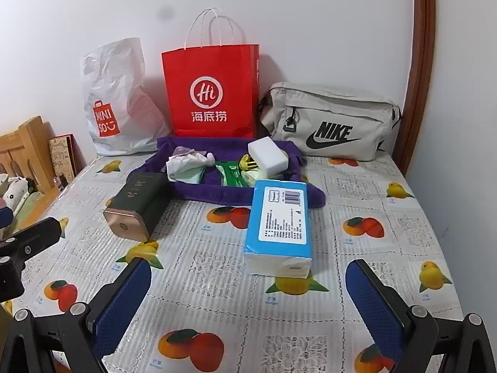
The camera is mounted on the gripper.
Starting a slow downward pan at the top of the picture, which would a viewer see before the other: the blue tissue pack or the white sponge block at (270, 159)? the white sponge block
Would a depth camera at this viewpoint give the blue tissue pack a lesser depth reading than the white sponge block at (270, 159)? yes
